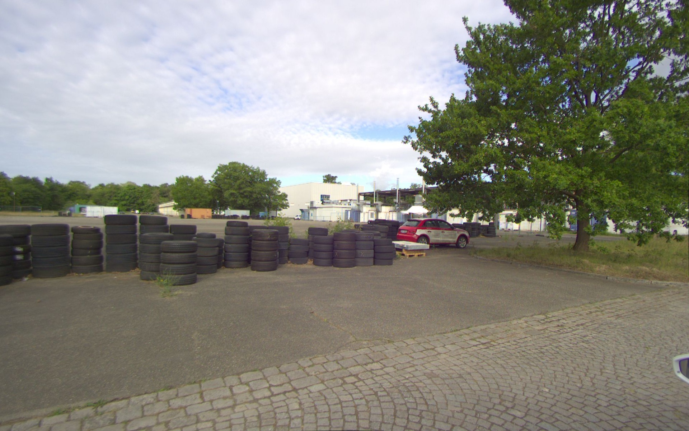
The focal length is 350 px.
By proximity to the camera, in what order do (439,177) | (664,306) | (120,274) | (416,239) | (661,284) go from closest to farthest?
(664,306), (120,274), (661,284), (439,177), (416,239)

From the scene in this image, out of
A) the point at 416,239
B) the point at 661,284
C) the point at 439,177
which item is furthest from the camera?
the point at 416,239

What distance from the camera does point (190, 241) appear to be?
27.1 feet

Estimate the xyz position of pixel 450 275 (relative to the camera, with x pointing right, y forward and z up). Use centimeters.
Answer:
(272, 933, -145)

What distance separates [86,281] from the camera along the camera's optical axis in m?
7.05

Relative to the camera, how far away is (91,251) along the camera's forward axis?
812 centimetres

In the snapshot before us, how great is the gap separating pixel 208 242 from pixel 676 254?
57.0 ft

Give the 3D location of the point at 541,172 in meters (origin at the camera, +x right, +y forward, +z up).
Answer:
(4.99, 9.08, 1.11)

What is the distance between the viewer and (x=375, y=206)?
7973cm

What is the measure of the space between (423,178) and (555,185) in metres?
6.28

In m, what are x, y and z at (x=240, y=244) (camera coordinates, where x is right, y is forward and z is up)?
(-2.84, 9.46, -0.67)

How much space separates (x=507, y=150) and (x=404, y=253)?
5.19 meters

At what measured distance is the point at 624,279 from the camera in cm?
976

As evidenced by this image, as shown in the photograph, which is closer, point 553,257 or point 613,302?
point 613,302

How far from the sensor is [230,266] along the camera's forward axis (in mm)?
9299

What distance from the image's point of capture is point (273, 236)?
917 centimetres

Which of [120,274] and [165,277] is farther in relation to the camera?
[120,274]

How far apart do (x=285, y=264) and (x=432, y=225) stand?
30.3 ft

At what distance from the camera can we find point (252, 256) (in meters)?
8.99

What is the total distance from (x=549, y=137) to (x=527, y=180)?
8.07 feet

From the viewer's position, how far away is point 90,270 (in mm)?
8127

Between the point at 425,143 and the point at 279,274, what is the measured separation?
6.97 metres

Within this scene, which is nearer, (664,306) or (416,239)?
(664,306)
